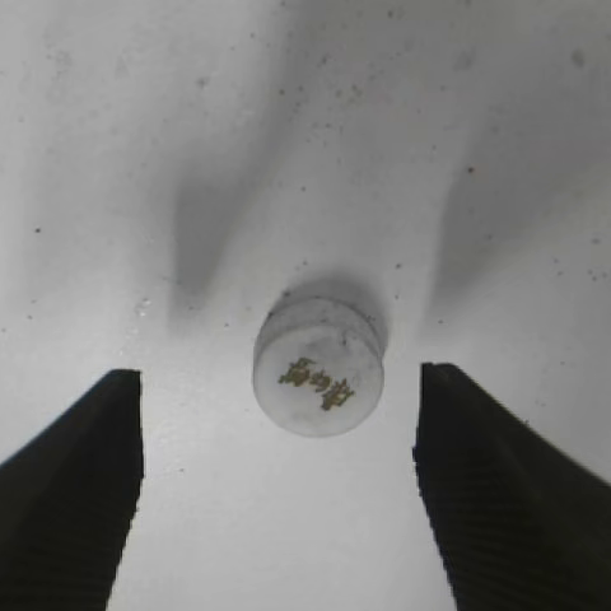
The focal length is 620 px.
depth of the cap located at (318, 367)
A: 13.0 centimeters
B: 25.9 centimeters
A

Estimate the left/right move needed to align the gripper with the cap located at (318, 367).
right by 0.8 centimeters

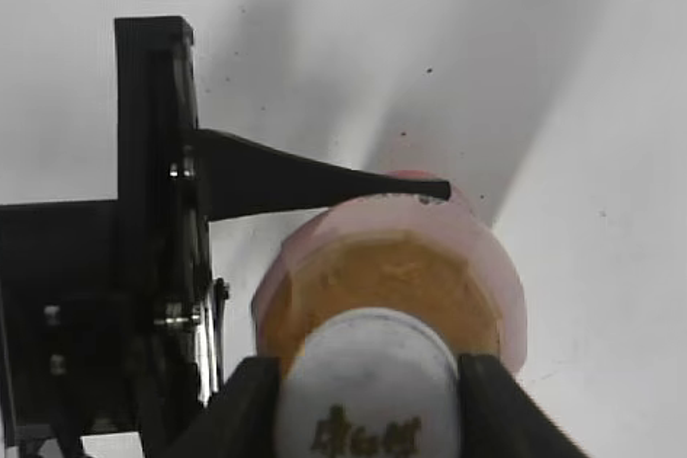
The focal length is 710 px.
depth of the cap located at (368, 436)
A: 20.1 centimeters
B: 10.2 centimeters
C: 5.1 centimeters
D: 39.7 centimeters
B

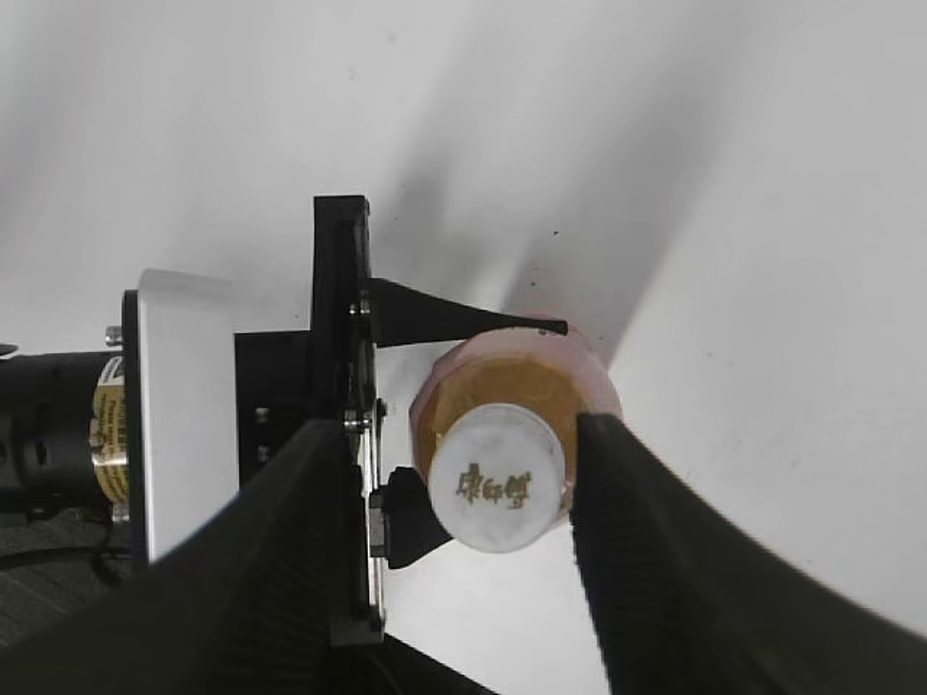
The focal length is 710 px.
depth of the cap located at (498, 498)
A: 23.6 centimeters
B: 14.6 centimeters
B

